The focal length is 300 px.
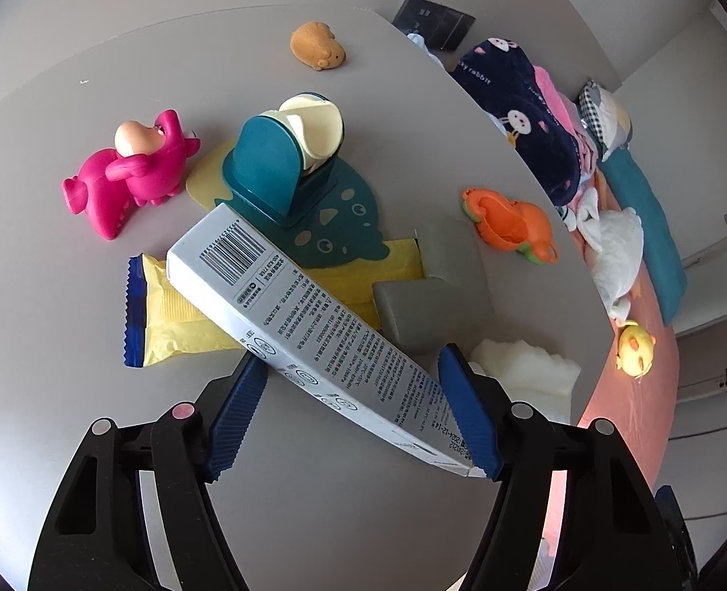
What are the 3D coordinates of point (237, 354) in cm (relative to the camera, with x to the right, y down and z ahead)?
(-5.2, 2.5, 11.7)

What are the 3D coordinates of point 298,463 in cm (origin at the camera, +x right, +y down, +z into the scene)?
(-2.7, 7.2, 11.4)

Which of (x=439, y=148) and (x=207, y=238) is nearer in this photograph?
(x=207, y=238)

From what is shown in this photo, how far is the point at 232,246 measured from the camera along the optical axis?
0.294ft

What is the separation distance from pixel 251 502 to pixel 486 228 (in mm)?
196

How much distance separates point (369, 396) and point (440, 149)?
0.185 metres

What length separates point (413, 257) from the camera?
156 mm

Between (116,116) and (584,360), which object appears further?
(584,360)

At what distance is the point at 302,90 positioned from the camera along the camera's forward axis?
172 mm

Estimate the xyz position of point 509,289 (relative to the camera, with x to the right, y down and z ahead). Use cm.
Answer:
(9.8, -0.3, 18.8)

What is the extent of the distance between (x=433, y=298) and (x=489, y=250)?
0.087 m

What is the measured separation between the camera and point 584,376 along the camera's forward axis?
8.09 inches

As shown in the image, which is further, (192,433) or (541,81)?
(541,81)

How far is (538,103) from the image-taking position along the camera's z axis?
1.184ft

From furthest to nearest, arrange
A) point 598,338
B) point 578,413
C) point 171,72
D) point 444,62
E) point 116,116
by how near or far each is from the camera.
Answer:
point 444,62
point 598,338
point 578,413
point 171,72
point 116,116

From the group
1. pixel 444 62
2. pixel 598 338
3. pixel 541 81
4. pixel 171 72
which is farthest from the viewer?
pixel 444 62

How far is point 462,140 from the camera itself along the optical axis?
220 mm

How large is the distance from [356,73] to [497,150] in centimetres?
14.3

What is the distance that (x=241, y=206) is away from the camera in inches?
5.15

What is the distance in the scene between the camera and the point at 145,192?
10.1cm

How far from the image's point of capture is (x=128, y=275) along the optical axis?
99mm

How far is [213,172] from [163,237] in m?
0.042

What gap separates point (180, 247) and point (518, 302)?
0.641 feet
